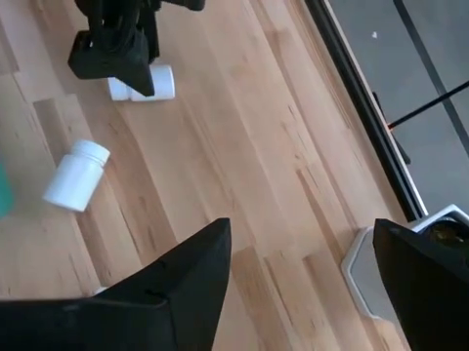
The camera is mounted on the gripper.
Before I go further, how long is the bottle at (72, 185)?
About 7.1 centimetres.
